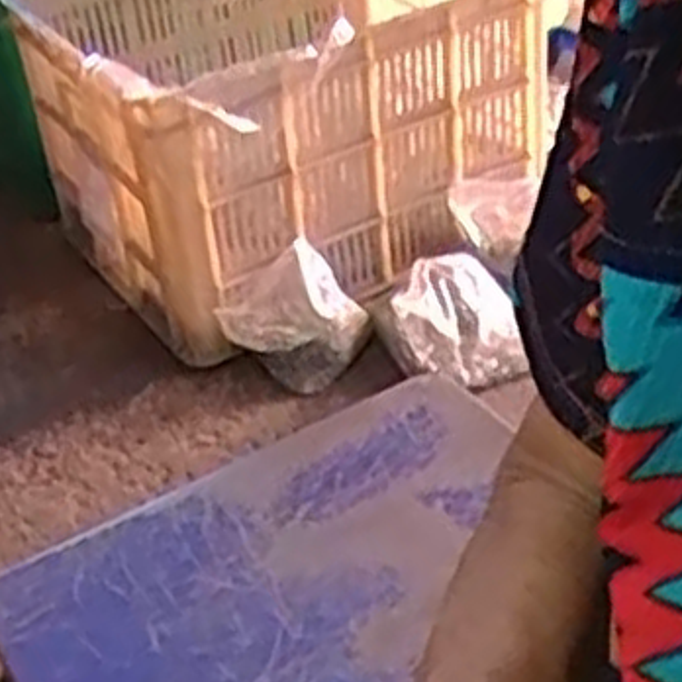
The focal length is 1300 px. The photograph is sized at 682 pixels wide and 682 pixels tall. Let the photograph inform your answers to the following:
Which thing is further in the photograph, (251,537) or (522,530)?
(251,537)

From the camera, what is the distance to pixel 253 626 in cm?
111.1

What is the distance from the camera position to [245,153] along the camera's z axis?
1.477m

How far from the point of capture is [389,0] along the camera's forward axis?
2037 millimetres

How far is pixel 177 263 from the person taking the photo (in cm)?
150.3

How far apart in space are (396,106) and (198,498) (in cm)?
58.4

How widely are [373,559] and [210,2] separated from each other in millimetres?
1036

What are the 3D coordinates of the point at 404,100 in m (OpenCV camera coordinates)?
(0.078, -0.295, 1.581)

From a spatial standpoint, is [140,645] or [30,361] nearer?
[140,645]

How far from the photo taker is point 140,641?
1117 millimetres

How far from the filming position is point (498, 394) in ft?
5.059

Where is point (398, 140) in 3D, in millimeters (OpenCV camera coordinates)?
(72, -250, 1601)

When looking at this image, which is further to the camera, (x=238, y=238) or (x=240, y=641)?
(x=238, y=238)

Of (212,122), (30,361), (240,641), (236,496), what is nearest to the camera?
(240,641)

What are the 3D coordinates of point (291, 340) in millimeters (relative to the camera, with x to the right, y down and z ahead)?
(-60, -1, 1568)

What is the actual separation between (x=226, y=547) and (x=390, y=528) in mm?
152

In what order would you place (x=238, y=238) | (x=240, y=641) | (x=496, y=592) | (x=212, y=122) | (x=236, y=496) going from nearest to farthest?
1. (x=496, y=592)
2. (x=240, y=641)
3. (x=236, y=496)
4. (x=212, y=122)
5. (x=238, y=238)

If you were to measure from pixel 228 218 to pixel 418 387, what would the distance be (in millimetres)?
343

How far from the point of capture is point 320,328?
1.573 metres

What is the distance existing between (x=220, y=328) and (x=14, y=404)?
28.6cm

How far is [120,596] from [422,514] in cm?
28.0

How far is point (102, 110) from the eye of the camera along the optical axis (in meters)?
1.539

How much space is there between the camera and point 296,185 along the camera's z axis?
5.084 ft
